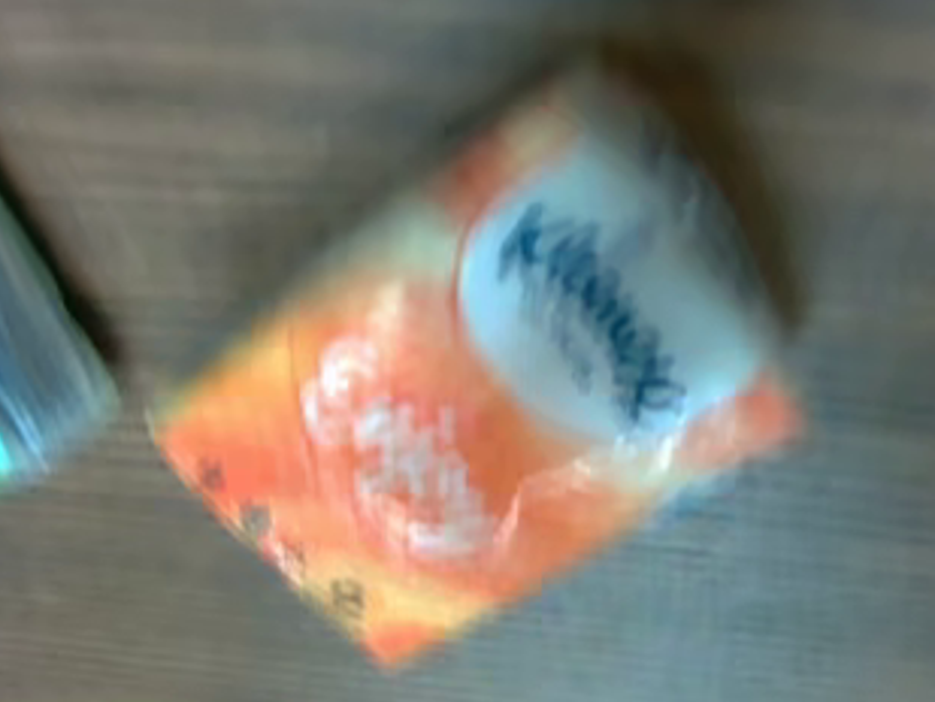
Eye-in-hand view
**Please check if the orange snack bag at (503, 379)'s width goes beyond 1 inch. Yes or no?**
Yes.

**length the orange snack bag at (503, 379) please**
0.075 meters end to end.

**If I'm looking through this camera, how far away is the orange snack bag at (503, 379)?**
Roughly 0.117 meters from the viewpoint.

